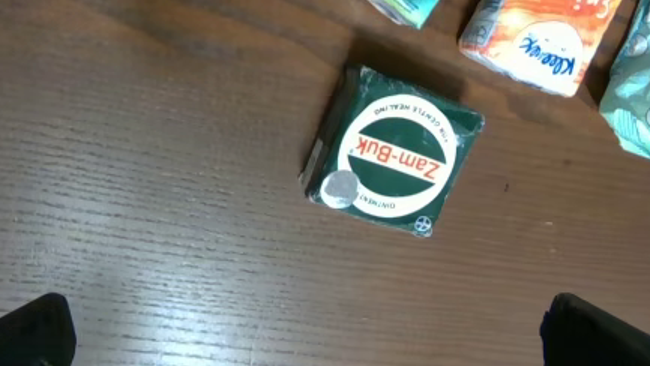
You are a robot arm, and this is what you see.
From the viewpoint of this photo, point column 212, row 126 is 21.2 cm away.
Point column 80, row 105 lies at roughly 19.4 cm from the camera.
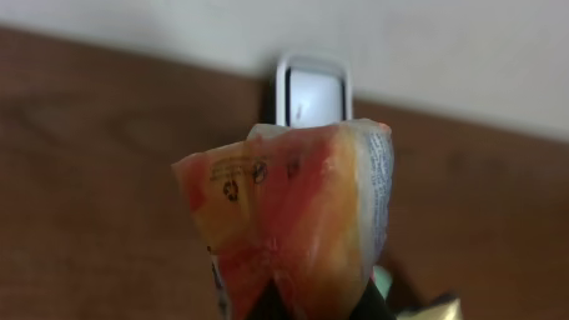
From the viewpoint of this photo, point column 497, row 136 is 63.9 cm away.
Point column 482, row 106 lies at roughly 58.8 cm from the camera.
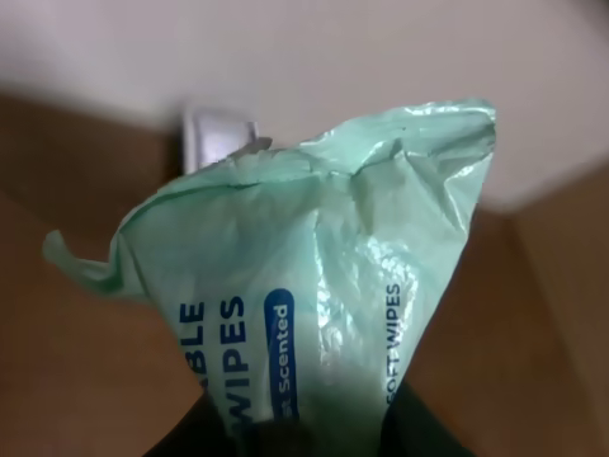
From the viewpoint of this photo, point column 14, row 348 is 31.4 cm away.
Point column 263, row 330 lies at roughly 6.3 cm from the camera.
